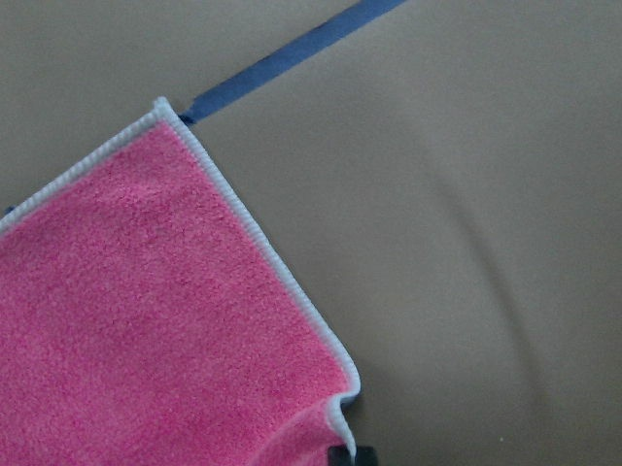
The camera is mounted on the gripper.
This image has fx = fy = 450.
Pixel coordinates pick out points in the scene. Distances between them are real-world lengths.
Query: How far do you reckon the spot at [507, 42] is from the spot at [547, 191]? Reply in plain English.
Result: Around 68 mm.
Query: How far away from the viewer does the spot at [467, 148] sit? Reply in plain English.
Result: Somewhere near 201 mm.
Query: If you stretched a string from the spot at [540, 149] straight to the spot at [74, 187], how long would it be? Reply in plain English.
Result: About 214 mm, straight-line.
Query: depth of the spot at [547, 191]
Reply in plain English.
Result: Somewhere near 200 mm.
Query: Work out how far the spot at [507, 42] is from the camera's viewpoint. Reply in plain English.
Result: The spot at [507, 42] sits about 197 mm away.
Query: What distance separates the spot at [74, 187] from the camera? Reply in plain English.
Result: About 211 mm.
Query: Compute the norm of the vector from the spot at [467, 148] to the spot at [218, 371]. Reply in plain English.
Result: Close to 155 mm.
